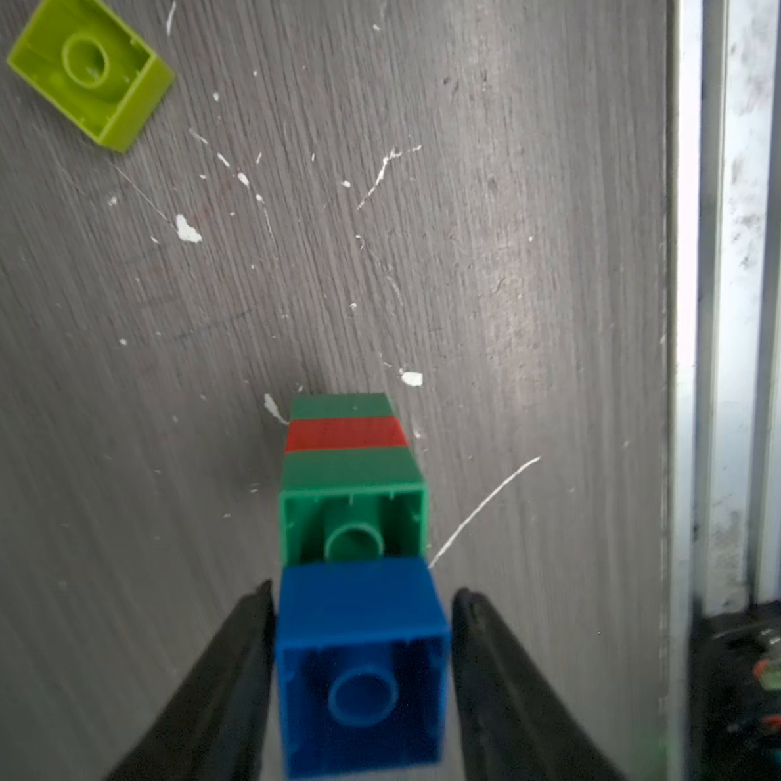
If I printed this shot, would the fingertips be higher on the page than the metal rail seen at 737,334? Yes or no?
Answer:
No.
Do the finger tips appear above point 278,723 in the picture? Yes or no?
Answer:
Yes.
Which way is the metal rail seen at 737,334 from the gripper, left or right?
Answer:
Right.
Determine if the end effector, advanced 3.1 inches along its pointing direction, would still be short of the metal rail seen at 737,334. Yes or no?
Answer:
Yes.
